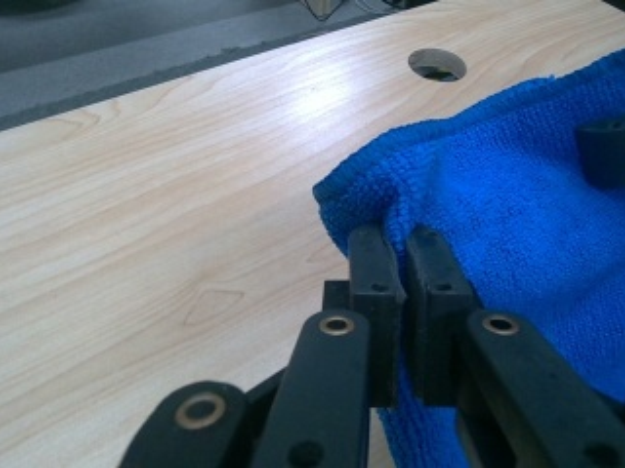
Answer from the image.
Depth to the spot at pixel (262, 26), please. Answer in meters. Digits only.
1.478

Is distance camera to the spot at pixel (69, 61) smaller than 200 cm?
Yes

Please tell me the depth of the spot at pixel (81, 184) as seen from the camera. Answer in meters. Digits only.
0.259

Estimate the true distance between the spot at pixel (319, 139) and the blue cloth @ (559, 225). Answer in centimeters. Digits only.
18.1

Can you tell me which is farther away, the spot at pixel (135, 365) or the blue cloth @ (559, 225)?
spot at pixel (135, 365)

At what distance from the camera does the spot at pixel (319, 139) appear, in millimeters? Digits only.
286

